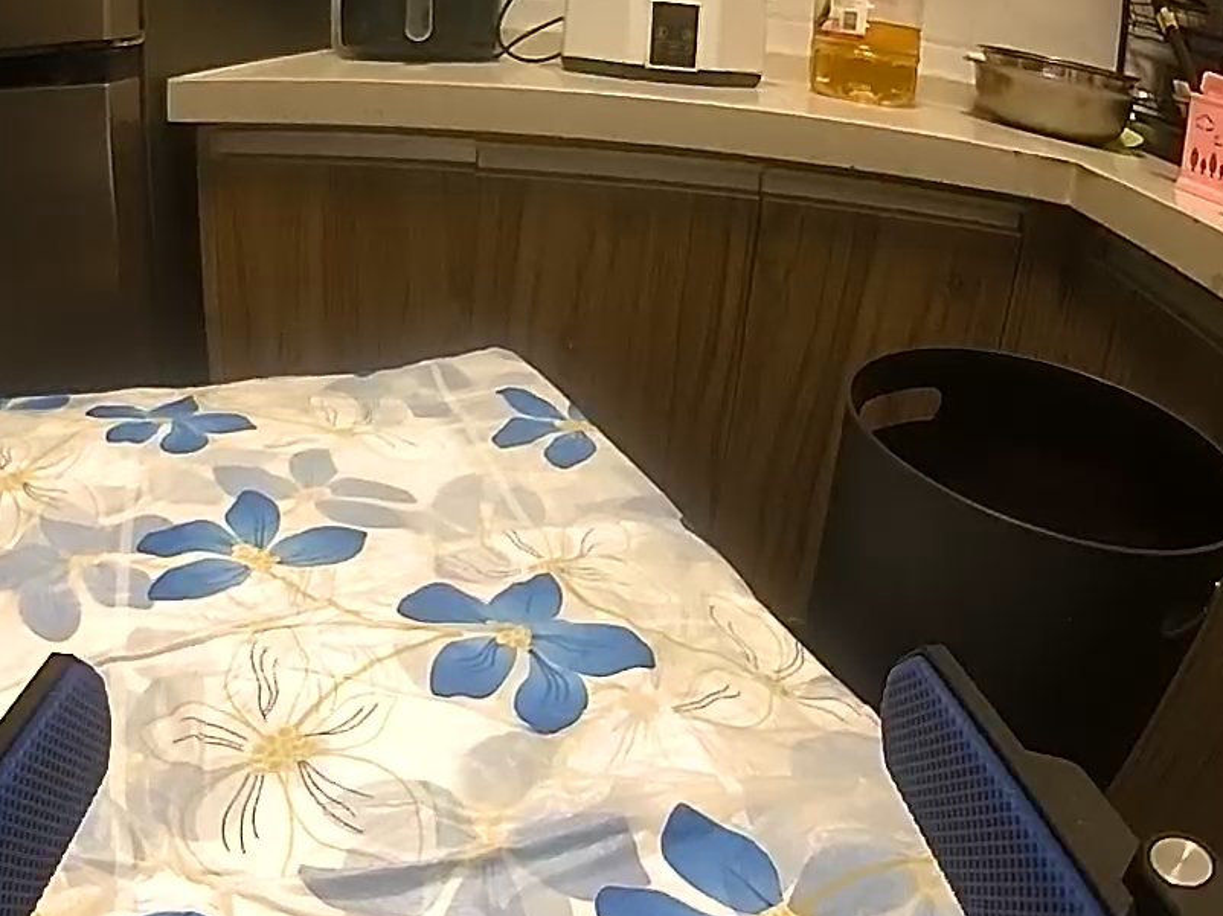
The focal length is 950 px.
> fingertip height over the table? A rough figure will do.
approximately 6 in
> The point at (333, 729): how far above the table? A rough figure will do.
approximately 0 in
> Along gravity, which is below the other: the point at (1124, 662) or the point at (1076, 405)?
the point at (1124, 662)
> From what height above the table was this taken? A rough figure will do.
approximately 10 in
